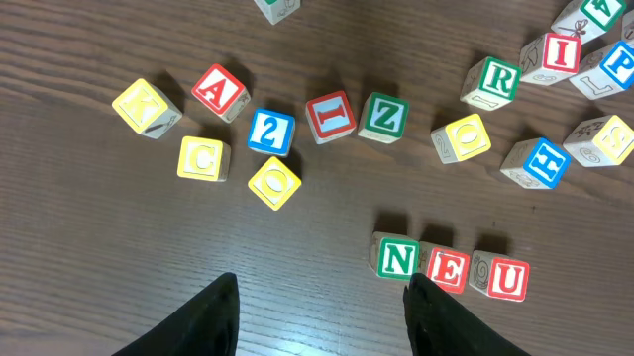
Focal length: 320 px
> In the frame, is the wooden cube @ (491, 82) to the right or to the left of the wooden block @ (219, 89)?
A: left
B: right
B
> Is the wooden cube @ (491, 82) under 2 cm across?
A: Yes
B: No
B
